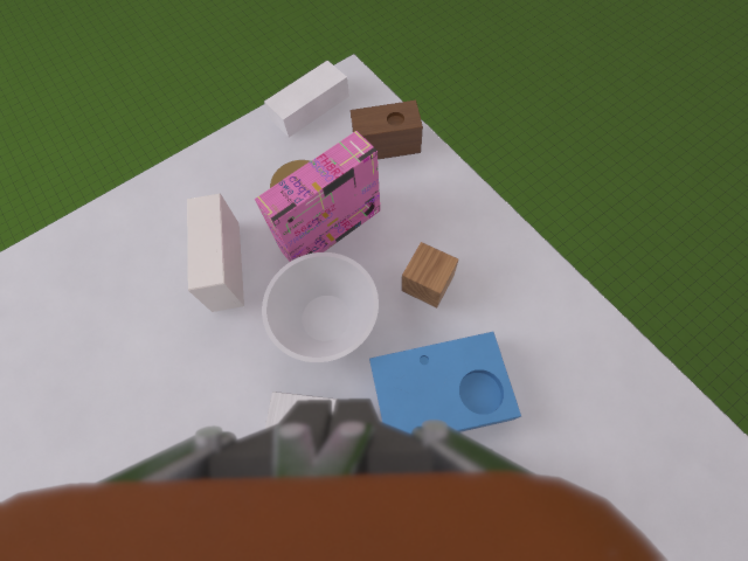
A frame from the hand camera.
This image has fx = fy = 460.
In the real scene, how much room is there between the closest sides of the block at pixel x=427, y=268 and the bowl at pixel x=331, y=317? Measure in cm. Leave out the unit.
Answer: 2.3
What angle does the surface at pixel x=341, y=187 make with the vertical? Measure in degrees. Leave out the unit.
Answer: 0
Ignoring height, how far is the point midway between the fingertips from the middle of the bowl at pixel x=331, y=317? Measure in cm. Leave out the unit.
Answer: 12.2
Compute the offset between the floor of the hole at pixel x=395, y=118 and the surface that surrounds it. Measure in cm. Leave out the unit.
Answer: 0.5
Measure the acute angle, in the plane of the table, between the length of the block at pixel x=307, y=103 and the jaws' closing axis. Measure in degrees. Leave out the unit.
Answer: 39
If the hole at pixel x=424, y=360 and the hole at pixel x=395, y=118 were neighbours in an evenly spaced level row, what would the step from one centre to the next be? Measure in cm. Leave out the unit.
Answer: 22.0
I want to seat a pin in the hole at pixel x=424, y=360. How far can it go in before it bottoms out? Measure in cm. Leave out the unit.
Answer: 0.4
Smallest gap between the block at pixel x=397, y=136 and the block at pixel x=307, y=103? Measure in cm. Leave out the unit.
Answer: 4.3
